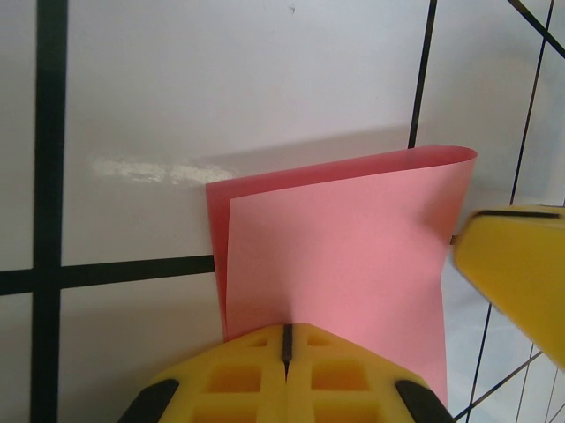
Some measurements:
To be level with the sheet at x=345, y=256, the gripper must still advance 0.4 in.
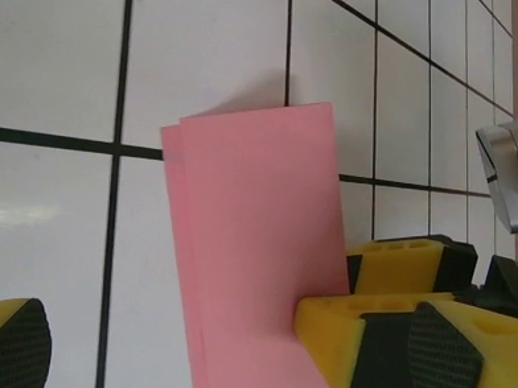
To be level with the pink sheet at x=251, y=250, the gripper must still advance 4.1 in.
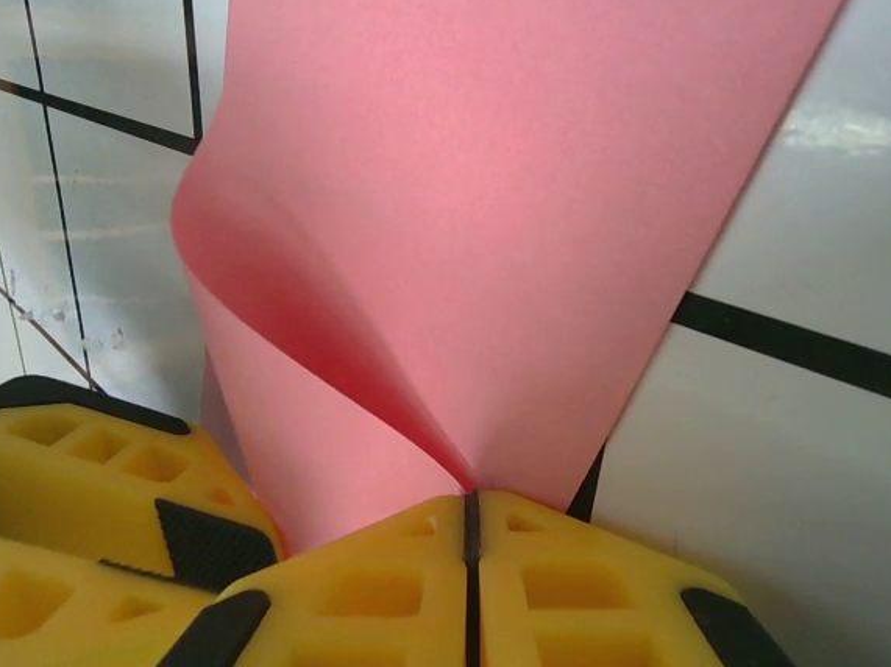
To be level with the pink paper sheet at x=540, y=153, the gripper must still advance 0.2 in.
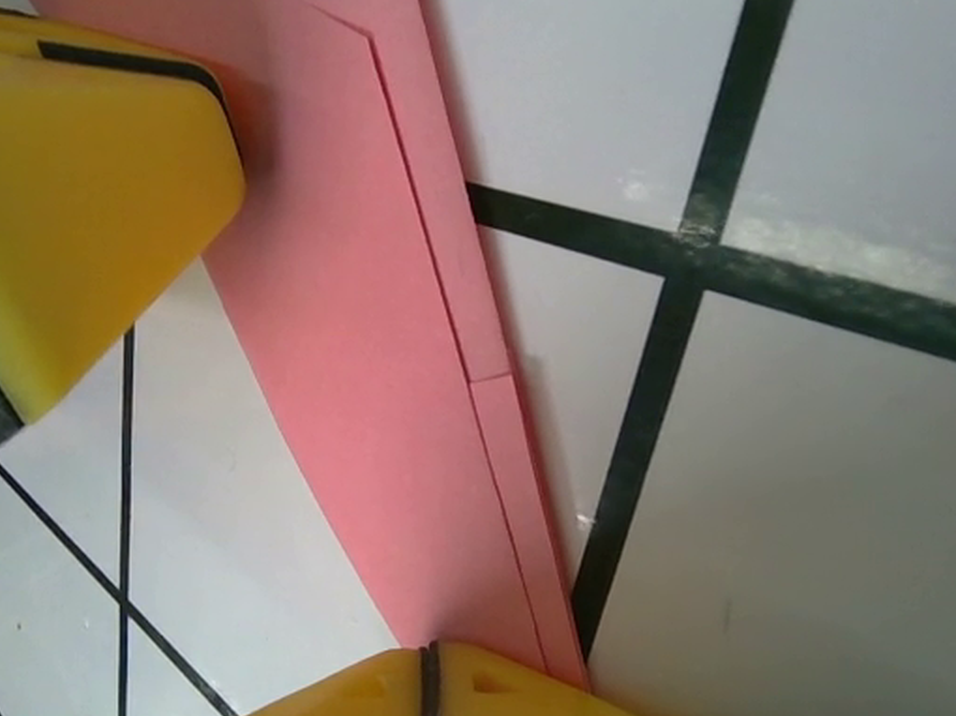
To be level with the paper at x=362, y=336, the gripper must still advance 0.8 in.
